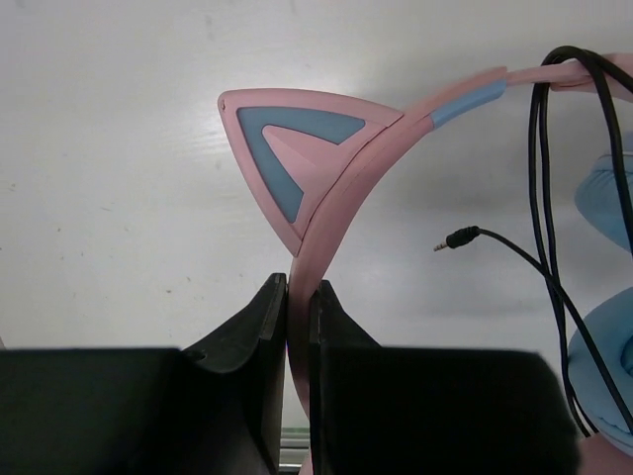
**What's the distance from my viewpoint to pixel (x=84, y=336)?
A: 40.1 centimeters B: 86.5 centimeters C: 8.6 centimeters D: 18.5 centimeters**
A

**Relative to the camera, is pixel (x=552, y=230) farther off than pixel (x=263, y=309)?
A: No B: Yes**
B

**Say which is more distant from the camera: pixel (x=171, y=174) or pixel (x=359, y=183).
A: pixel (x=171, y=174) B: pixel (x=359, y=183)**
A

**What's the camera-distance offset of pixel (x=541, y=239) beyond pixel (x=67, y=434)?
A: 96.4 centimeters B: 13.6 centimeters C: 50.2 centimeters D: 26.1 centimeters**
D

